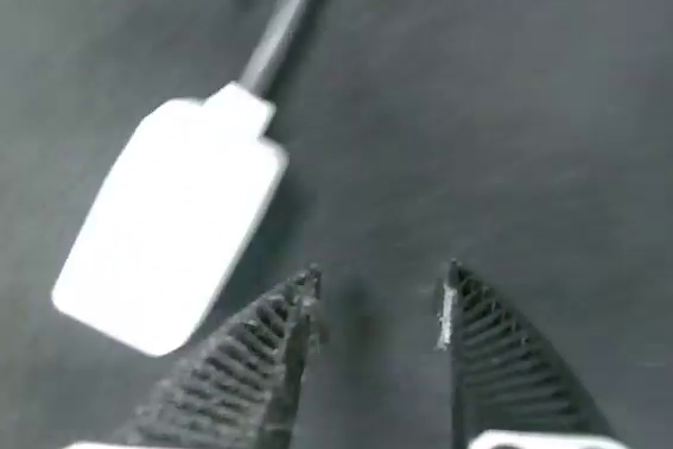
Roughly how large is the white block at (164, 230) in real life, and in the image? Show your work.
True size ≈ 6.3 cm
Opposite edges: (105, 334), (246, 89)
Size in pixels = √((246 - 105)² + (334 - 89)²) = 283 px
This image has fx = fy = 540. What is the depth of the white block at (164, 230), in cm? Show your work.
Depth = focal length · true size / size in pixels = 540 · 6.3 / 283 = 12.0 cm
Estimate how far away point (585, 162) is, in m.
0.13
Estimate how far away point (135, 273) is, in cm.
11.9
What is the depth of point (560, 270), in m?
0.14
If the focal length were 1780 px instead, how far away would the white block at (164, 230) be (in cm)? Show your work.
Depth = focal length · true size / size in pixels = 1780 · 6.3 / 283 = 39.6 cm
